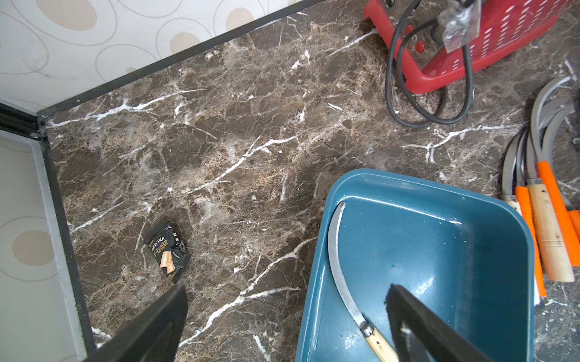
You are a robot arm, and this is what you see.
is the small crumpled black snack packet at (x=166, y=250) left of the jaws
yes

How much reach is still needed along the approach axis to get level with the small crumpled black snack packet at (x=166, y=250)? Measure in meters.
0.157 meters

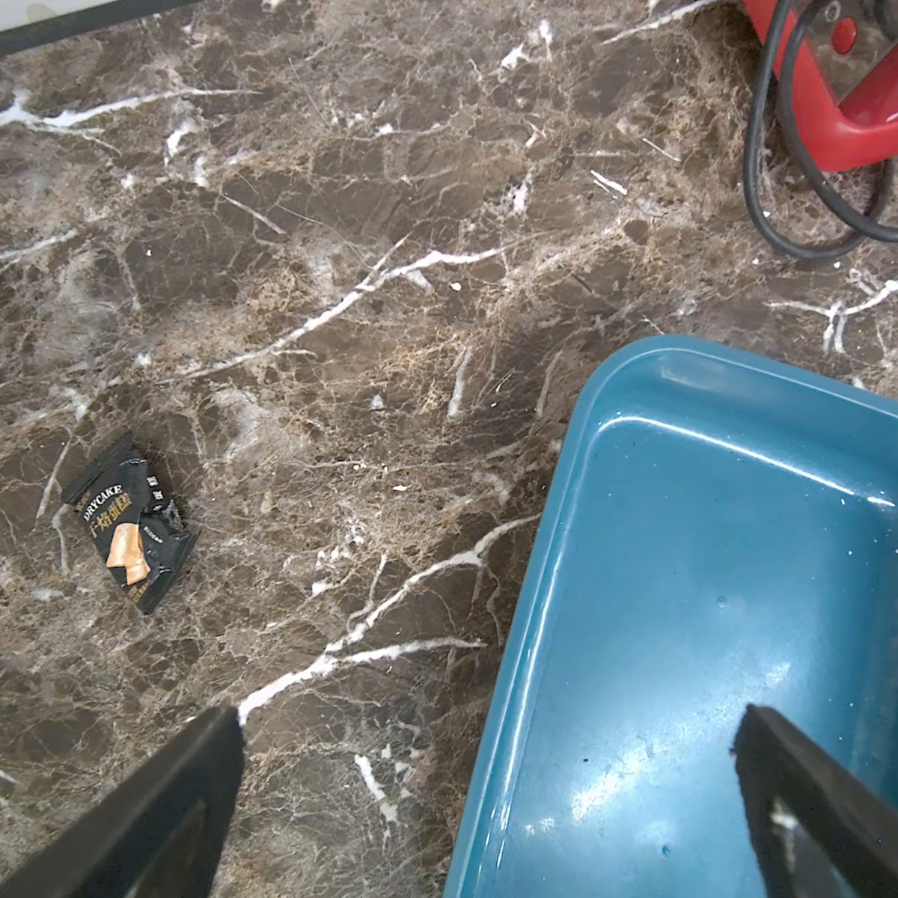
is the small black snack packet left of the jaws
yes

How much reach is still needed along the approach axis to get level with the small black snack packet? Measure in meters.
0.155 meters

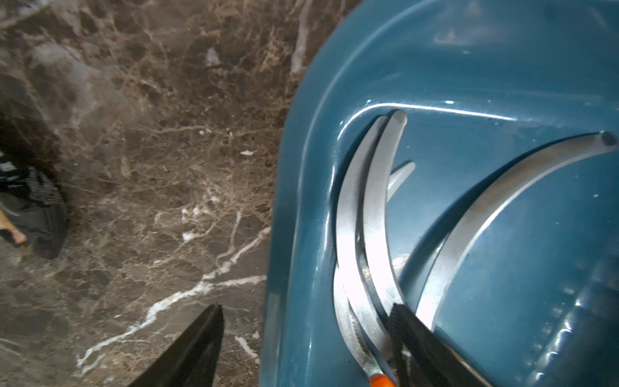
is the blades at (x=378, y=207) left of the jaws
no

How much reach is still needed along the approach axis to get level with the blades at (x=378, y=207)? Measure in meters.
0.046 meters

